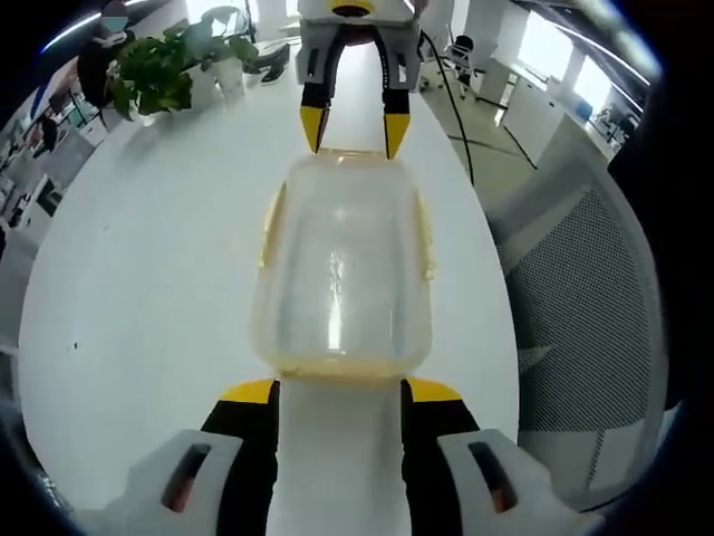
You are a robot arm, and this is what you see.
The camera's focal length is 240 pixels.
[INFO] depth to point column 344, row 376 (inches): 7.2
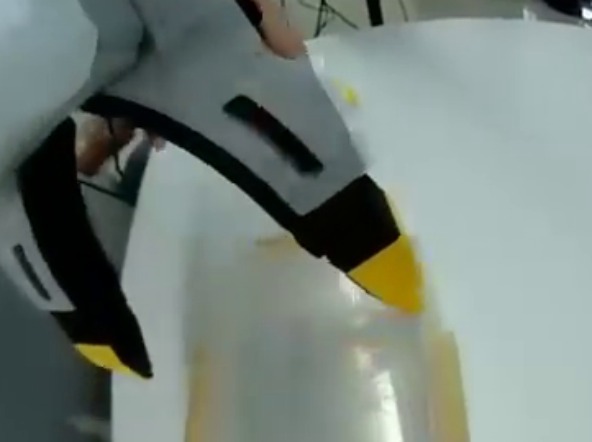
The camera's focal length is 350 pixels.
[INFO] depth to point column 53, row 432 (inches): 7.4
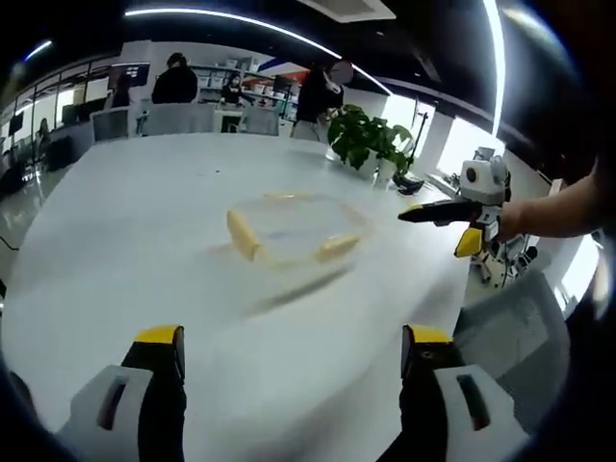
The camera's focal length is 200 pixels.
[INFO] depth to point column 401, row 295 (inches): 10.7
